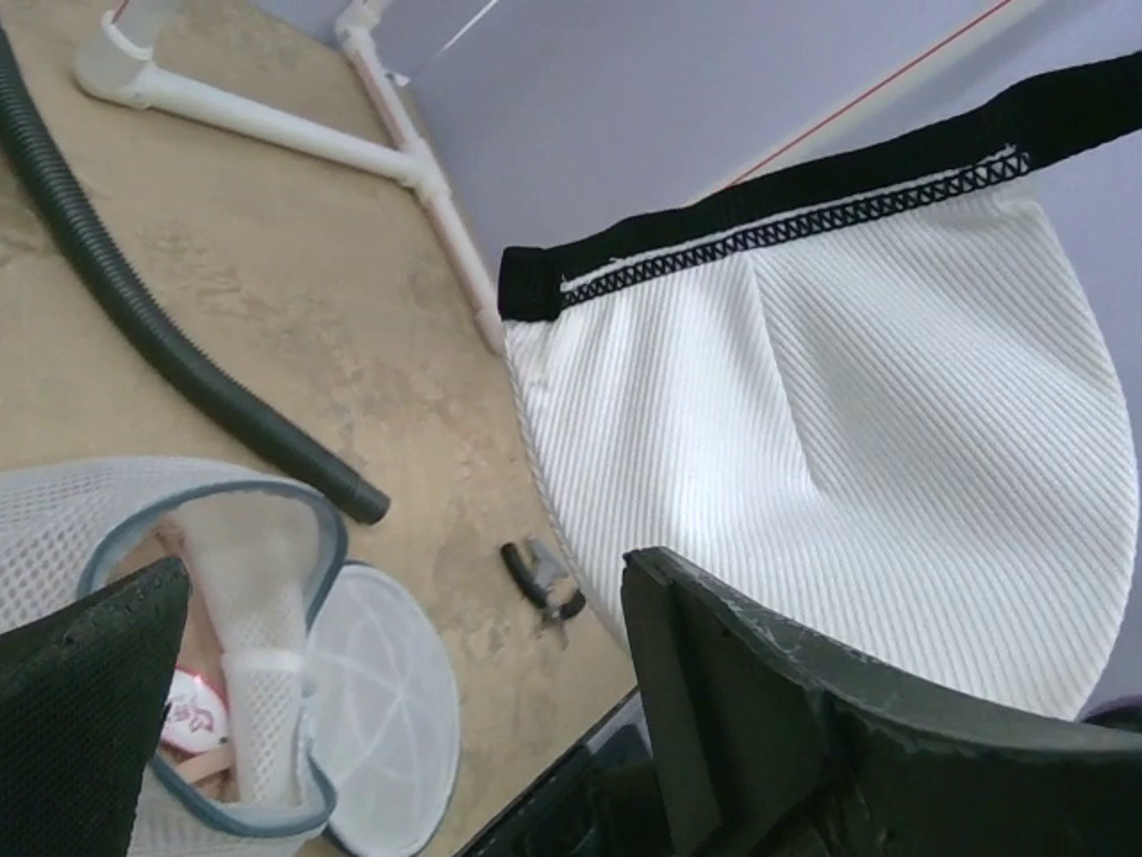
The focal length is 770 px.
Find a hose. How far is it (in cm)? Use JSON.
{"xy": [243, 415], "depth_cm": 43.8}
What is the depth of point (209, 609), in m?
0.33
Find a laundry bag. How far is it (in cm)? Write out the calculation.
Position in the image: (821, 397)
Opposite edges: (500, 285), (1116, 377)
Size in pixels = √((1116 − 500)² + (377 − 285)²) = 623 px
Real size ≈ 13.1 cm
Distance from the camera = focal length × real size ÷ size in pixels = 770 × 13.1 ÷ 623 = 16.2 cm
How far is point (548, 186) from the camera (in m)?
0.86
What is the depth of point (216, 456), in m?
0.43
